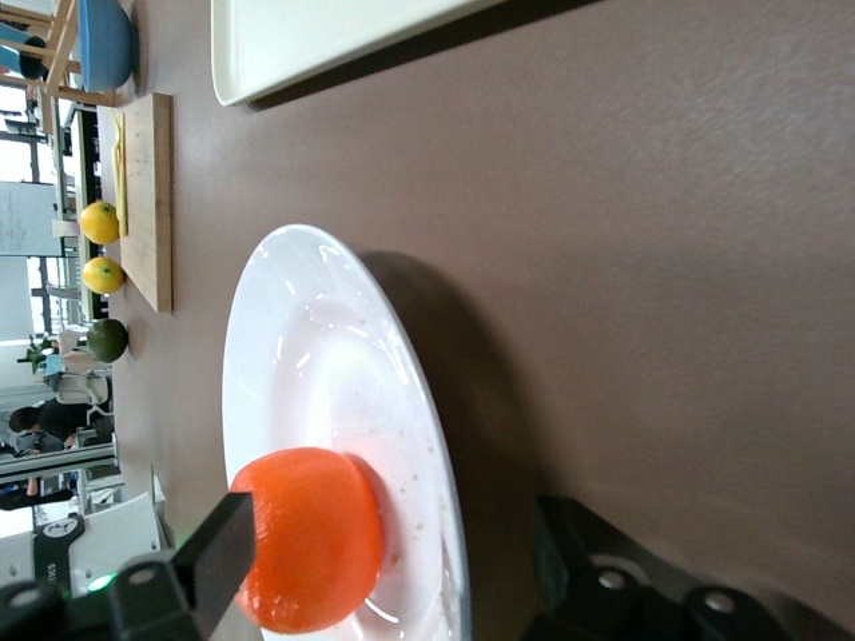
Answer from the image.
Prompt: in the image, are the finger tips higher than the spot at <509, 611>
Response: yes

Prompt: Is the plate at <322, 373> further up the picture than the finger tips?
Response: yes

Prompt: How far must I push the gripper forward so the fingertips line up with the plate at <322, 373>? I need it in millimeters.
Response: 94

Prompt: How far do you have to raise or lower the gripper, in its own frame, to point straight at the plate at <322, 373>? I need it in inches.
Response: up 1.0

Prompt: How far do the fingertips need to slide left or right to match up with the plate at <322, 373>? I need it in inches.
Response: left 1.6

